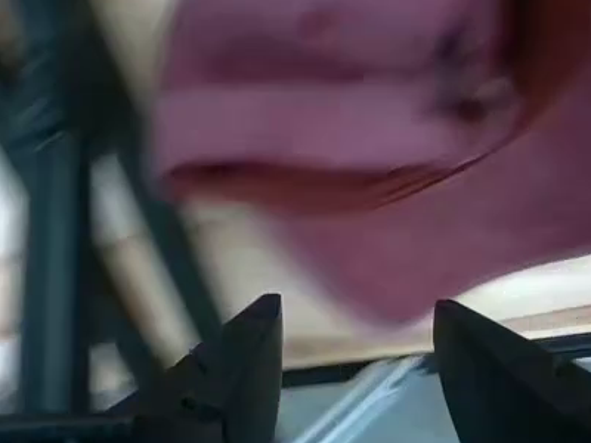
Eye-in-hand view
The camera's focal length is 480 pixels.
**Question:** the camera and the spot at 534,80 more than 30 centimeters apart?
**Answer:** No

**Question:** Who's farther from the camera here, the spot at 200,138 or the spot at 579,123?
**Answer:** spot at 579,123

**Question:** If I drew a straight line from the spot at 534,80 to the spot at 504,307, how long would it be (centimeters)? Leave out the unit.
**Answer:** 14

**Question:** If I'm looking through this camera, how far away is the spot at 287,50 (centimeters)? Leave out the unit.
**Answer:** 18

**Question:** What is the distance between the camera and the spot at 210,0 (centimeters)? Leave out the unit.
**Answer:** 18

